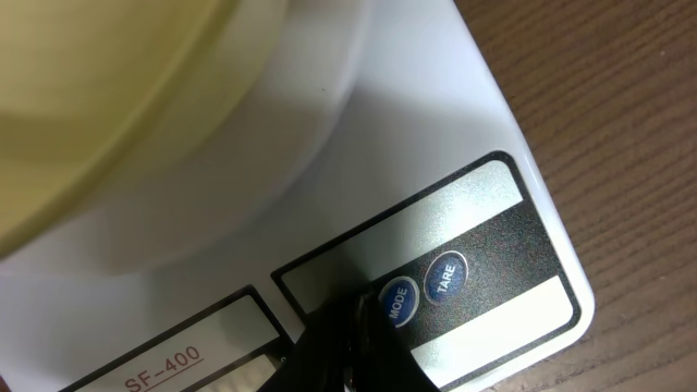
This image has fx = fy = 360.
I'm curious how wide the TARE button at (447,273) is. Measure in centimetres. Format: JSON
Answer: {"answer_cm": 1.4}
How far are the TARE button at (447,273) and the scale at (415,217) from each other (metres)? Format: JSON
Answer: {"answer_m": 0.018}
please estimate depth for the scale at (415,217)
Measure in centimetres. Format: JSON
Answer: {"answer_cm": 8.9}
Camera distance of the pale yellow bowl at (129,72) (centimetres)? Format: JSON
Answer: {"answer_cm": 7.6}
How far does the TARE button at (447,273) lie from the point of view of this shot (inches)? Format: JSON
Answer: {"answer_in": 3.7}
